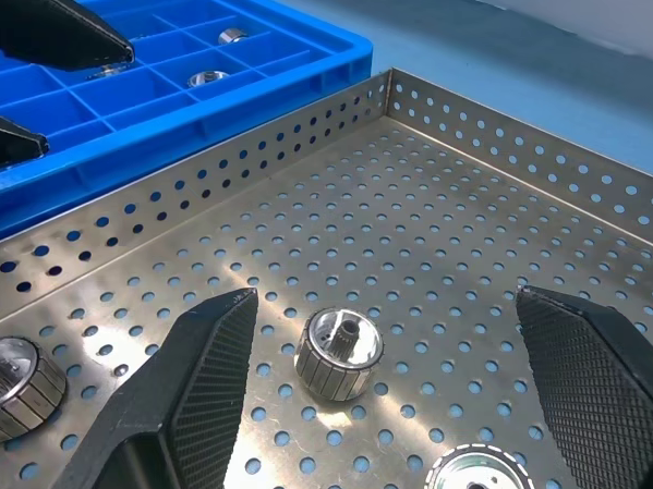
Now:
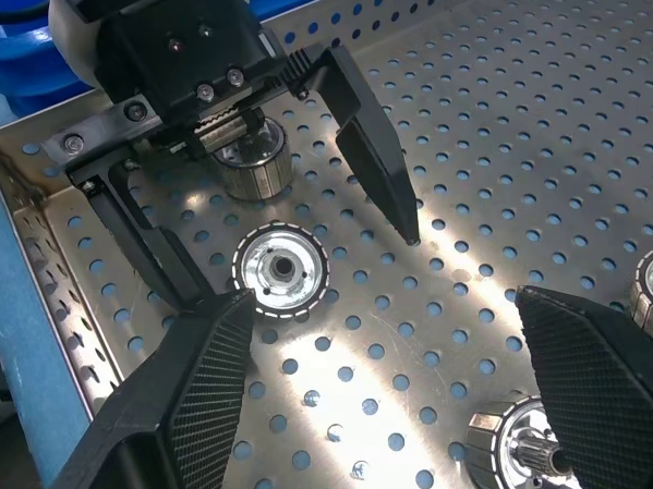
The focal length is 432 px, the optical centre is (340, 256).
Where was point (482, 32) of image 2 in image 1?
[310, 213]
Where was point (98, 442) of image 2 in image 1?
on the gripper
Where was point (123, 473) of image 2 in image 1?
on the gripper
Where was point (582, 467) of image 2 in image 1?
on the gripper
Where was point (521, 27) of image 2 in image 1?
[348, 205]
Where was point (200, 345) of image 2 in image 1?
on the gripper
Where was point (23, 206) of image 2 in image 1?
out of view
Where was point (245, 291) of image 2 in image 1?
on the gripper
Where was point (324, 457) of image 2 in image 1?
out of view
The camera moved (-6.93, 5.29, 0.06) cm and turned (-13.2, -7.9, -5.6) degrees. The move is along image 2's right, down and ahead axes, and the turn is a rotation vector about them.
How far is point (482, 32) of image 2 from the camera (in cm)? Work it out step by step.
In image 1: (310, 213)
Lens distortion: small
Without the rotation = (310, 213) rotated by (13.2, 7.9, 5.6) degrees = (379, 108)
Disparity in x = 379 − 482 = -103 px
Pixels from centre = 379 − 340 = 39 px
Depth = (focal length × move right − pixels from centre × move ahead) ÷ disparity = (432 × (-6.93) − 39 × 0.06) ÷ (-103) = (-2993.76 − 2.34) ÷ (-103) = -2996.1 ÷ (-103) = 29.1 cm
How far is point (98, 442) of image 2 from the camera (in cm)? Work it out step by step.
In image 1: it moves with the camera, so can't triangulate
Depth by eye ≈ 5.6 cm
